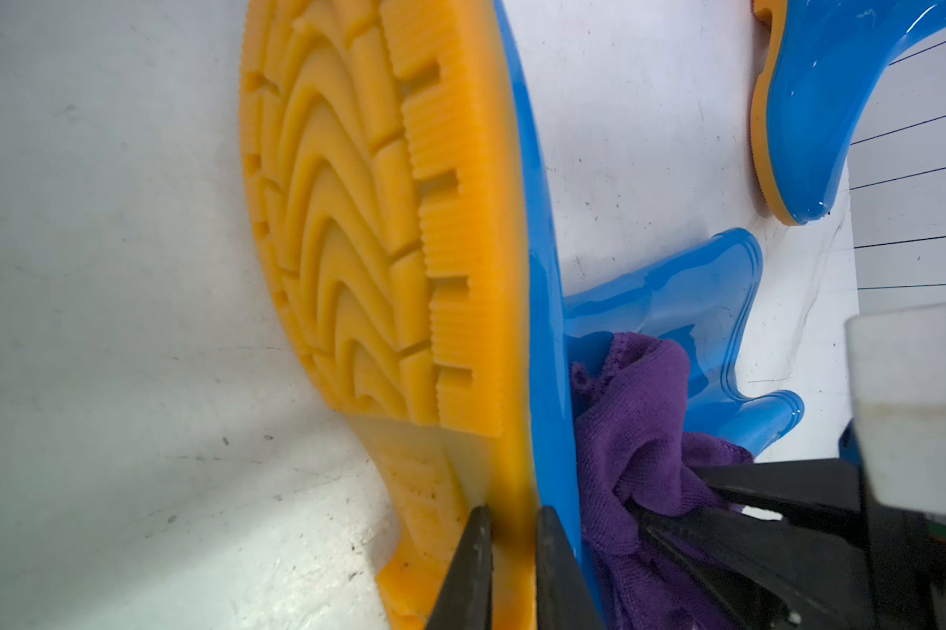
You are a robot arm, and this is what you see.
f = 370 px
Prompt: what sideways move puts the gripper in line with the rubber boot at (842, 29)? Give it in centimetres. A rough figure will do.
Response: Right: 26 centimetres

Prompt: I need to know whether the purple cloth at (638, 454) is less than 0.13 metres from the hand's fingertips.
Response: Yes

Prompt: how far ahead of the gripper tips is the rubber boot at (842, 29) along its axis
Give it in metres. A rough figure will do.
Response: Approximately 0.27 metres

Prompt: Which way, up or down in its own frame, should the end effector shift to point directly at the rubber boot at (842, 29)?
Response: Up

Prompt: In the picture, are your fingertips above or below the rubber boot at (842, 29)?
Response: Below

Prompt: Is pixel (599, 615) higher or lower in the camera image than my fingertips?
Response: Lower

